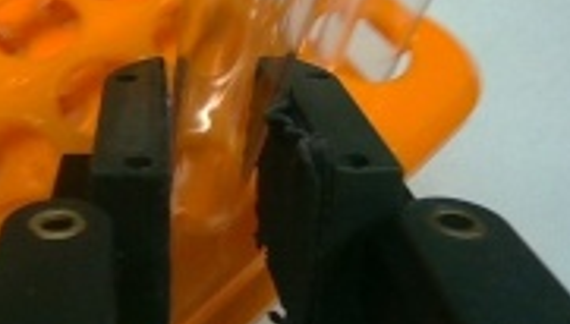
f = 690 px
[INFO] point-to-point distance the surface at (285, 1)–the surface at (329, 218): 2.5 centimeters
[INFO] the surface at (20, 187) distance from lens: 11.2 centimeters
[INFO] depth excess of the surface at (511, 77) over the surface at (492, 272): 13.4 centimeters
